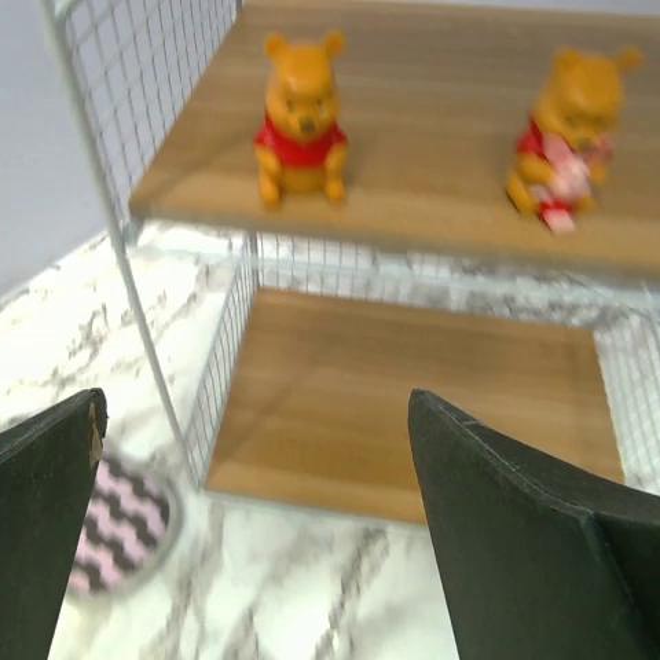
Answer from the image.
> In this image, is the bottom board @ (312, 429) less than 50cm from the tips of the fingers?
yes
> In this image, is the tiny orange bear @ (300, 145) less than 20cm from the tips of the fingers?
yes
